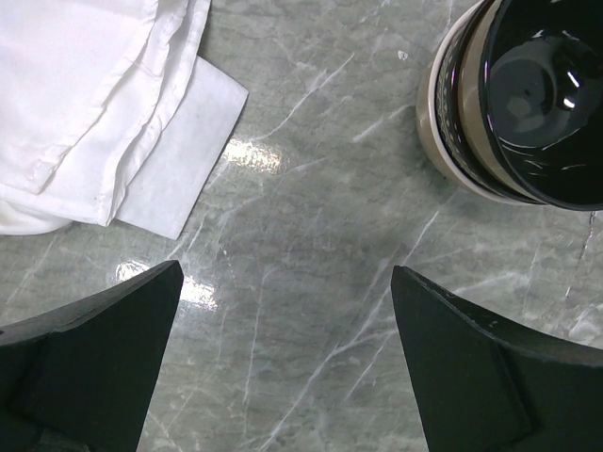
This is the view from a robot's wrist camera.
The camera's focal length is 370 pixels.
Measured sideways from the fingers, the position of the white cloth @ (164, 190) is 8 cm left.
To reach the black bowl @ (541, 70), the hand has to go right.
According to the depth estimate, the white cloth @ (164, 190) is 23 cm from the camera.
